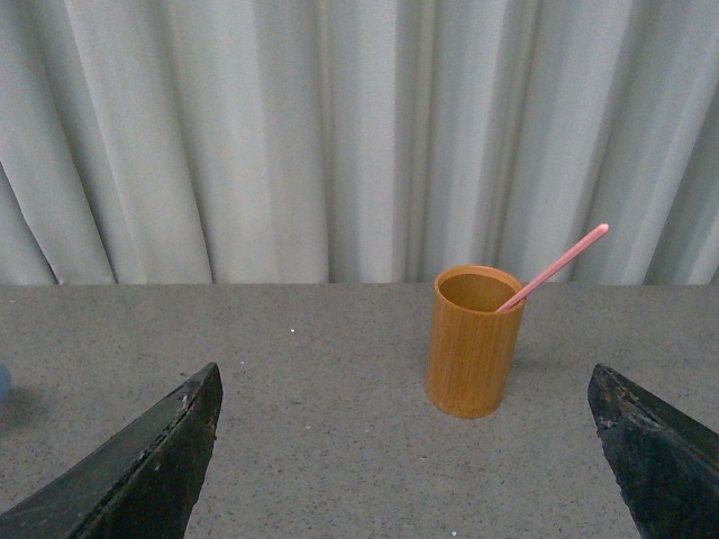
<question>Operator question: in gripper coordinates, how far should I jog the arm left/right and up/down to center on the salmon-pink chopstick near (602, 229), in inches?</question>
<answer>Right by 6.6 in, then down by 2.5 in</answer>
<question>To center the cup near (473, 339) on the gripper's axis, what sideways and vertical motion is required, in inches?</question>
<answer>Right by 3.5 in, then down by 6.8 in</answer>
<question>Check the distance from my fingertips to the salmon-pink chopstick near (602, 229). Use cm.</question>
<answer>28.7 cm</answer>
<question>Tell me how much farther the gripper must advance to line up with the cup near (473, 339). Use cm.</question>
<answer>23.1 cm</answer>
